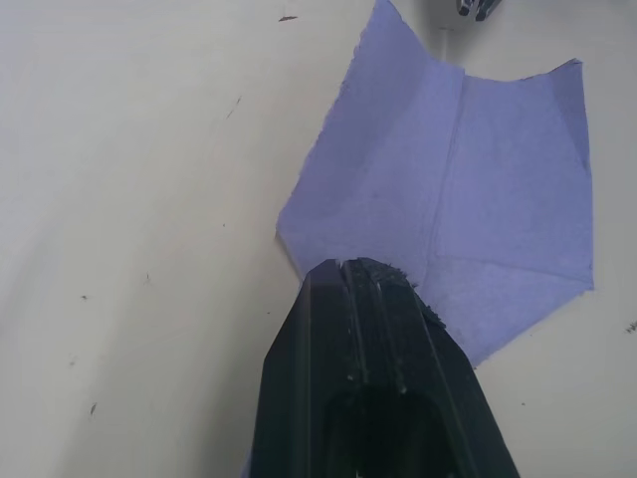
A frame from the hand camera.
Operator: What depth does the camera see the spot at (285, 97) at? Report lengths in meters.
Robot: 0.14 m.
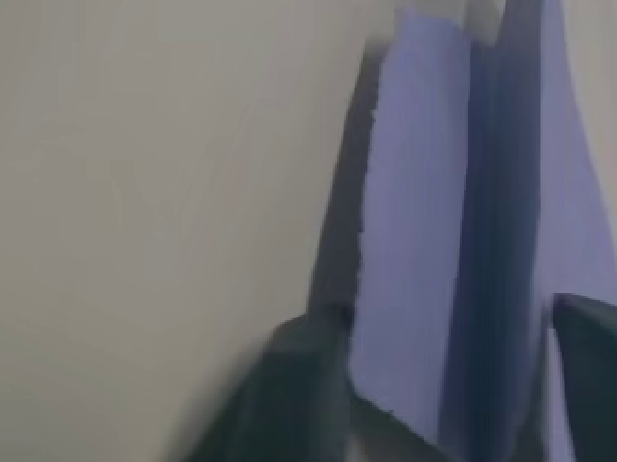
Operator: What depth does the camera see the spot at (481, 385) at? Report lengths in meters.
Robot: 0.11 m.
